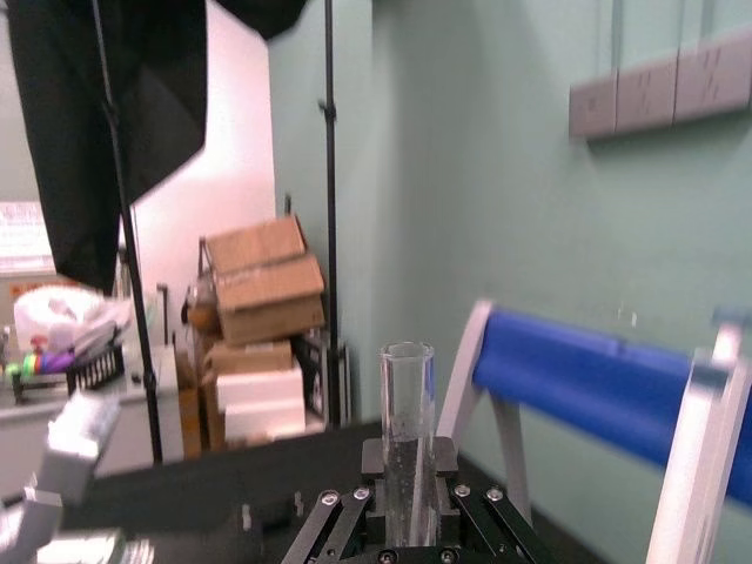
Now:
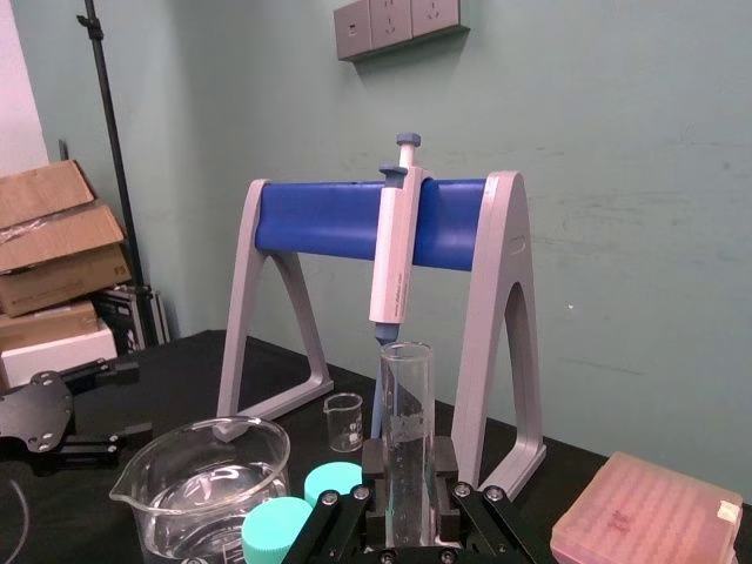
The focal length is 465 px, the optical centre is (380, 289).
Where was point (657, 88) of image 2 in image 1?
out of view
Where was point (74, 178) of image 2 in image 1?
[293, 231]
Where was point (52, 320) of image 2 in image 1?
[257, 356]
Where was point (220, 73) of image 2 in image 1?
[433, 146]
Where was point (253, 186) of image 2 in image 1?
[476, 313]
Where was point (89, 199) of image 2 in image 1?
[302, 250]
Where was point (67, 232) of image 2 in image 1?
[280, 279]
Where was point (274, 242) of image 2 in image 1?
[496, 384]
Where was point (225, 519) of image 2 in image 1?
out of view
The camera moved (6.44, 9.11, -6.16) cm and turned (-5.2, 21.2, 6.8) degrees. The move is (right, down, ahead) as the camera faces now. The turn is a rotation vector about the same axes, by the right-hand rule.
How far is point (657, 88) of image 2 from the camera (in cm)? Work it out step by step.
Same point in image 1: out of view, so can't triangulate
Depth by eye ≈ 58.5 cm
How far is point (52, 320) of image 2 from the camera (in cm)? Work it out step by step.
Same point in image 1: (257, 356)
Lens distortion: small
With the camera's turn undone = (257, 356) rotated by (5.2, -21.2, -6.8) degrees = (54, 350)
Parallax in y = 350 - 320 = 30 px
Pixels from centre = 350 - 289 = 61 px
Depth = (focal length × move down - pixels from centre × move ahead) / parallax = (465 × 9.11 - 61 × (-6.16)) / 30 = (4236.15 - (-375.76)) / 30 = 4611.91 / 30 = 153.7 cm
